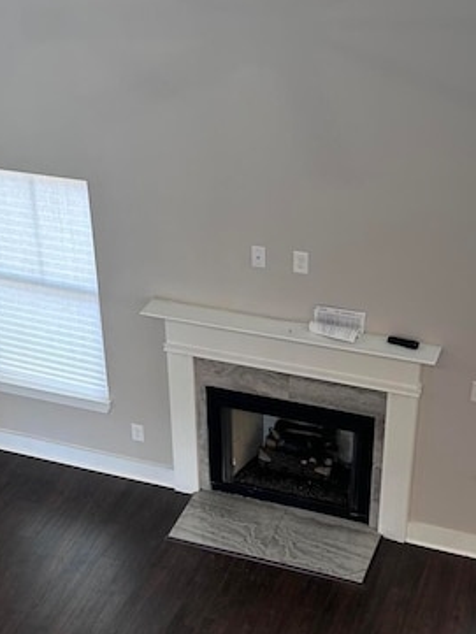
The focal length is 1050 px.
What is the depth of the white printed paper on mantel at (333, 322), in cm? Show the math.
Edge pixels: (309, 321), (365, 328)
Real span ~ 33.0 cm
Span in the image = sqrt((365 - 309)**2 + (328 - 321)**2) = 56 px
Depth = focal length * real span / span in the image = 1050 * 33.0 / 56 = 618.8 cm
